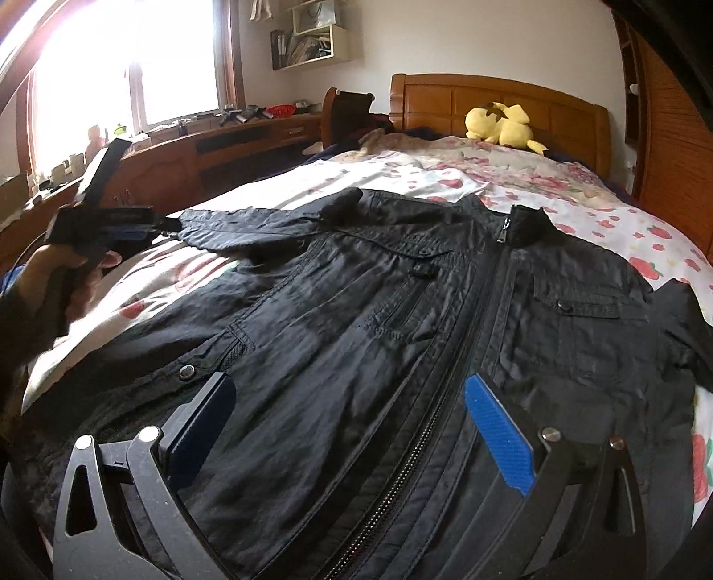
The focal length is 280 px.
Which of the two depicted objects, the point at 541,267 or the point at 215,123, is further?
the point at 215,123

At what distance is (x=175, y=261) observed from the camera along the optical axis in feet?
1.008

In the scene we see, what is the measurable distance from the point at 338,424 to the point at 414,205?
1.165 feet

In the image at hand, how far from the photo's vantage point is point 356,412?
147 mm

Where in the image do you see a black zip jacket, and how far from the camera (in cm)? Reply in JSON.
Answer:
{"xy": [401, 330], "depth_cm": 20.7}

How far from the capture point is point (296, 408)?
0.149 metres

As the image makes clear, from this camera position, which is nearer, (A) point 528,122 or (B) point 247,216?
(B) point 247,216

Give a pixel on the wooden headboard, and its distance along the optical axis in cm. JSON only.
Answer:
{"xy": [499, 94], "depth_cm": 114.3}

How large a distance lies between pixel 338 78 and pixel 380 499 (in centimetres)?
228.1

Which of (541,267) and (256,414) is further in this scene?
(541,267)

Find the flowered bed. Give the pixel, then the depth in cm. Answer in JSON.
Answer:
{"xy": [446, 179], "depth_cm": 64.6}

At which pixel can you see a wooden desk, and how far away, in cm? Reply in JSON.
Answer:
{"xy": [223, 147], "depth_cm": 105.9}

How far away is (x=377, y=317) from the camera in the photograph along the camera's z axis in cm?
22.1

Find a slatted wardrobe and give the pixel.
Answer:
(669,125)

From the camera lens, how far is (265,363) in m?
0.179

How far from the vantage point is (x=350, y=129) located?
1.206 m

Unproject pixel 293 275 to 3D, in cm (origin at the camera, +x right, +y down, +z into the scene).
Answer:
(-6.1, -2.4, 28.1)

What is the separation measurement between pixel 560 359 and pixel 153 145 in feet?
4.636

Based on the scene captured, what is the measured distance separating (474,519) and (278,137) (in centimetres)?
167.6

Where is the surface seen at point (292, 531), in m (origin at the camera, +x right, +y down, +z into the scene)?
(-0.027, 0.105, 0.089)

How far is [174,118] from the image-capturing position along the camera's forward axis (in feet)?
3.648

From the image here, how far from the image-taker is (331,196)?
403mm
